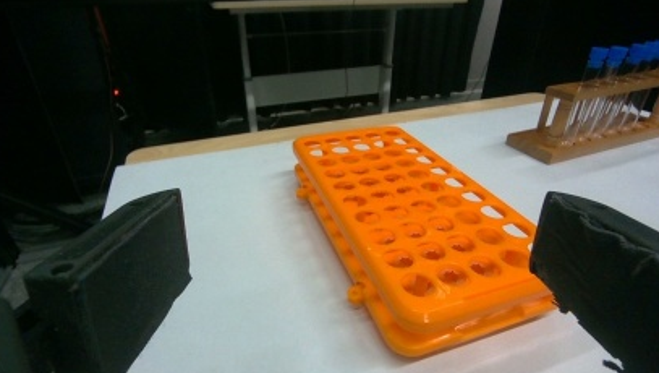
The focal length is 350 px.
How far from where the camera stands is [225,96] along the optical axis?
2175mm

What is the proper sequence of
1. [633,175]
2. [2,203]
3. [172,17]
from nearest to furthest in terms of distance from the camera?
[633,175] < [2,203] < [172,17]

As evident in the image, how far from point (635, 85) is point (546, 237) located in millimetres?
481

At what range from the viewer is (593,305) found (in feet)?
0.232

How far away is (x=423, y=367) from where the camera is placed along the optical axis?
204 mm

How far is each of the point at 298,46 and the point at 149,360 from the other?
2.018 metres

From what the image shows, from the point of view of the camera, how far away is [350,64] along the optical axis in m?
2.235

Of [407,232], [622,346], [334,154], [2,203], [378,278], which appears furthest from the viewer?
[2,203]

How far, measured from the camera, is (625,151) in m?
0.455

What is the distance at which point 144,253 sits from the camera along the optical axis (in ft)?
0.238

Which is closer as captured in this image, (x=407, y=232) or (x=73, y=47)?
(x=407, y=232)

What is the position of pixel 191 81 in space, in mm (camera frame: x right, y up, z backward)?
(-641, 486, -1632)

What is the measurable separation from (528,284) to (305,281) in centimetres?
14.6

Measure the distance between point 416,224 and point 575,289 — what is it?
169 mm

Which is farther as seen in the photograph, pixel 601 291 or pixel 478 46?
pixel 478 46

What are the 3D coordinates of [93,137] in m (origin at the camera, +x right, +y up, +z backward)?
(-0.853, 0.178, -1.253)

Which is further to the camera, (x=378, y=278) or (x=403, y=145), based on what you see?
(x=403, y=145)

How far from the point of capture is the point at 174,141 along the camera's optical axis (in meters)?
1.911

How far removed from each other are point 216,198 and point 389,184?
180 mm

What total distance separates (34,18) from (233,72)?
45.26 inches

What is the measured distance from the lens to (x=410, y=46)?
7.997 feet

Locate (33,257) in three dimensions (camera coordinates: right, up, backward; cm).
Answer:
(-102.2, -24.3, -118.8)

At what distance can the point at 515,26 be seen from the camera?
1422mm
